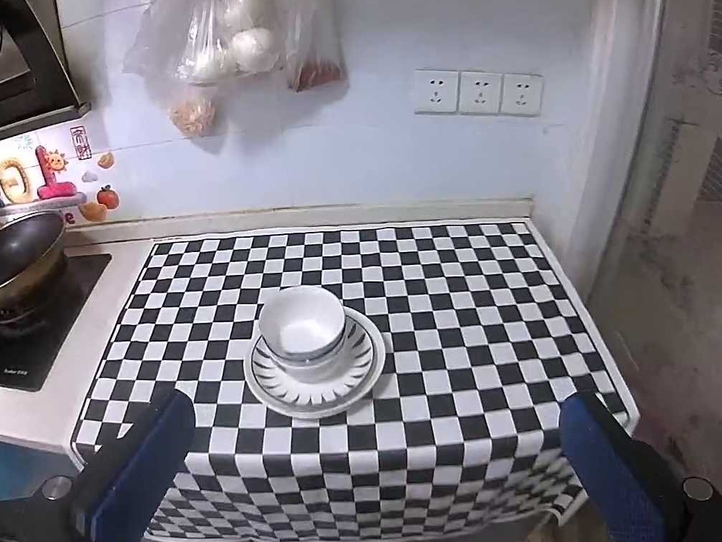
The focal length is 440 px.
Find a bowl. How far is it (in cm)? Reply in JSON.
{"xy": [300, 321], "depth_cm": 59.1}
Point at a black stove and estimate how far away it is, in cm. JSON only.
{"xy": [26, 337], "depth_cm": 67.9}
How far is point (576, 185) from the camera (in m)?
0.856
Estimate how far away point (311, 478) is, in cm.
56.0
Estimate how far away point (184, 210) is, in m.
0.926
